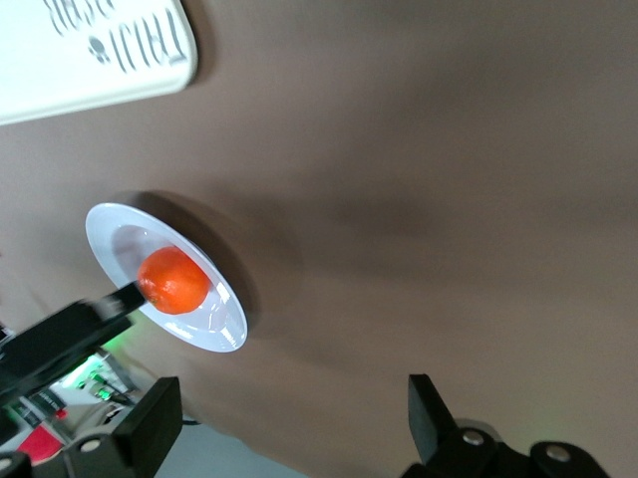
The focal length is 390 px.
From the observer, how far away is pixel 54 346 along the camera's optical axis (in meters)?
0.339

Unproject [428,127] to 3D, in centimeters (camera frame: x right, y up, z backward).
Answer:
(6.1, 6.5, -22.1)

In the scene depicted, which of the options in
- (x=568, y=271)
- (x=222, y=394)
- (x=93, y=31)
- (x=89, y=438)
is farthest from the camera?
(x=222, y=394)

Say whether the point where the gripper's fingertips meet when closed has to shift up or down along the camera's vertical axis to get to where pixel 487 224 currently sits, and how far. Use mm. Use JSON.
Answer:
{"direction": "up", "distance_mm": 70}

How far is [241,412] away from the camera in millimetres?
711

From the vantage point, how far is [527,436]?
356 millimetres

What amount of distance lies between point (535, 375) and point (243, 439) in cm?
70.4

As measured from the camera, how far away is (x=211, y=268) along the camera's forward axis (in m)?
0.360

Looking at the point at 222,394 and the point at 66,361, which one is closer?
the point at 66,361

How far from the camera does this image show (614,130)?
18.0 centimetres

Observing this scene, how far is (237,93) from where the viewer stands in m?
0.266

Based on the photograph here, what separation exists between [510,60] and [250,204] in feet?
0.722

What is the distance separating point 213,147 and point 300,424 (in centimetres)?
47.4

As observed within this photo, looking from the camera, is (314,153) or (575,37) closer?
(575,37)

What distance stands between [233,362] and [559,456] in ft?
1.751

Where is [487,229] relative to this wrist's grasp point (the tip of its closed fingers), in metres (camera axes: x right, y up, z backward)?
(0.116, 0.067, -0.079)

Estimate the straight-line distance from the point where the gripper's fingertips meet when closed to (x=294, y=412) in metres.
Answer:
0.471

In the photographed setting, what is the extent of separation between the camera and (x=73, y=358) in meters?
0.362

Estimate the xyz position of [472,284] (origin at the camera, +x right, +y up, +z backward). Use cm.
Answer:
(10.8, -3.1, -27.6)

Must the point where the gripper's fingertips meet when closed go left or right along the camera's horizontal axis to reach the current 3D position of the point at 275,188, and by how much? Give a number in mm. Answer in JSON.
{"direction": "left", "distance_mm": 26}

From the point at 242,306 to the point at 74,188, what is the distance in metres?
0.251

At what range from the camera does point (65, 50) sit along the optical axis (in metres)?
0.315

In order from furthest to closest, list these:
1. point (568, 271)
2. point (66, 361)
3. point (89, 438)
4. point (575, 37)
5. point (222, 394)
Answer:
1. point (222, 394)
2. point (66, 361)
3. point (568, 271)
4. point (575, 37)
5. point (89, 438)

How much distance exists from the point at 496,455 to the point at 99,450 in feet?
0.340

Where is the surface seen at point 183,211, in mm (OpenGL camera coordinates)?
(-138, 29, -386)

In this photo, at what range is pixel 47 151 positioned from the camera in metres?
0.439

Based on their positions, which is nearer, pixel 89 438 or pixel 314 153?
pixel 89 438
